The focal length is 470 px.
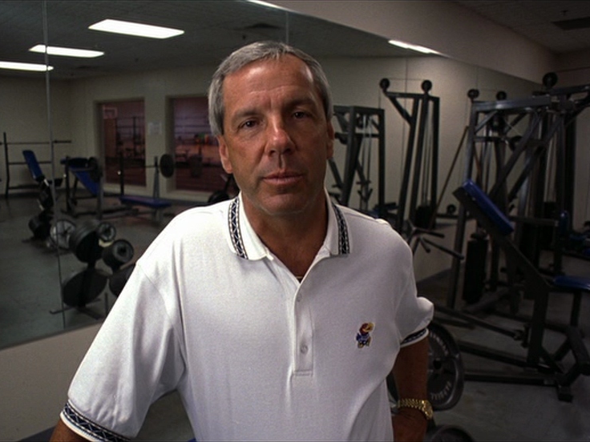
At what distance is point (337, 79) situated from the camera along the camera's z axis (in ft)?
14.0

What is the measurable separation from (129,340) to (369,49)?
3.74 meters

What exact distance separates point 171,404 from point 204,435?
1.93 meters

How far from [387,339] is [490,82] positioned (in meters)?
5.20

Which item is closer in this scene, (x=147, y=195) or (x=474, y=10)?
(x=147, y=195)

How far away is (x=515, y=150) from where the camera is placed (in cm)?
346

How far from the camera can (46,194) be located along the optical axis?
2428 mm

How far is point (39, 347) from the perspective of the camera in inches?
82.6

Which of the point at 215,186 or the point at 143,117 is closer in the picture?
the point at 143,117

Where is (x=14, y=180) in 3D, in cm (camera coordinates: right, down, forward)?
(-141, -20, 231)

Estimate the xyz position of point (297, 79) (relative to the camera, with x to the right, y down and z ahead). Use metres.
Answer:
(0.00, -0.22, 0.75)

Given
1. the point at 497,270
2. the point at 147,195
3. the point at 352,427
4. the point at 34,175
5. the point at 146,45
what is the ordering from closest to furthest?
the point at 352,427 < the point at 34,175 < the point at 146,45 < the point at 147,195 < the point at 497,270

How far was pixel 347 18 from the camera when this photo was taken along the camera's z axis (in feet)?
10.4

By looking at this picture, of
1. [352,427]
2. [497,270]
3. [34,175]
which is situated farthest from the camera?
[497,270]

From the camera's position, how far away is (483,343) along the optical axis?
3.41m

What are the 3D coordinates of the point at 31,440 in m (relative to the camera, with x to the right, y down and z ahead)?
(-1.18, 0.98, 2.06)

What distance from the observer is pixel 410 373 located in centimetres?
102

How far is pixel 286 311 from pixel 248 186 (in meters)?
0.21

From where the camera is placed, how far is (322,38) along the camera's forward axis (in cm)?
342

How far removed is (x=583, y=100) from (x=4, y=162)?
394 cm

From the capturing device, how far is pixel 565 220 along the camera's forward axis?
4.69 meters

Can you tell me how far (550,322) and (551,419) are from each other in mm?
1190
